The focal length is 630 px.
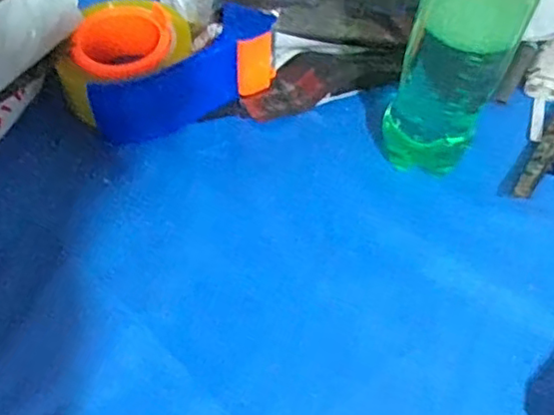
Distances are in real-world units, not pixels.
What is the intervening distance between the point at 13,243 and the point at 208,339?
0.484 feet

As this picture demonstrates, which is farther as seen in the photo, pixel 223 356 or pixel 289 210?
pixel 289 210

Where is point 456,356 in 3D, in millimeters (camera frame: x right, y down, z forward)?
(107, 89, 394)

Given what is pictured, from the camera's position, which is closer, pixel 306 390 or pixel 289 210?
pixel 306 390

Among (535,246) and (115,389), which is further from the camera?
(535,246)

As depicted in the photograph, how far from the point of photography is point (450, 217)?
1.505 feet

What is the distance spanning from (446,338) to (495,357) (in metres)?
0.029

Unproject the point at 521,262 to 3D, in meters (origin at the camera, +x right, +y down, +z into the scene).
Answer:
(0.158, 0.036, 0.429)

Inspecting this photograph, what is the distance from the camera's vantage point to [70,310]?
0.396 metres

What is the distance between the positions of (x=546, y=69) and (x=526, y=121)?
4.8cm

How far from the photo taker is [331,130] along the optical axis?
494mm

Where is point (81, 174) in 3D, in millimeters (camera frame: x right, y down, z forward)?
(-143, -24, 453)

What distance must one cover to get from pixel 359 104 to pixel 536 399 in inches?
9.51

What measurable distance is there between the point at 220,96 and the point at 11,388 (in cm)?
25.5

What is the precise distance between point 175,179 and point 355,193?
5.21 inches

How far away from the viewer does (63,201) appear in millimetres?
439

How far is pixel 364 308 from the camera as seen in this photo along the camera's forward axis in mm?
415

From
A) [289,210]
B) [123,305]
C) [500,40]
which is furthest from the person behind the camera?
[289,210]

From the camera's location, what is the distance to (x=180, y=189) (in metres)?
0.459

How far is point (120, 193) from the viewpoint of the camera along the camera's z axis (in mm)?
451

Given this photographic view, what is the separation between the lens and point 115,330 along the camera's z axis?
0.394 meters

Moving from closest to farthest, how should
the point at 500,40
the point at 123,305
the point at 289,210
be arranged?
the point at 500,40 → the point at 123,305 → the point at 289,210

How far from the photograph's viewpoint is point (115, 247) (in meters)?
0.425
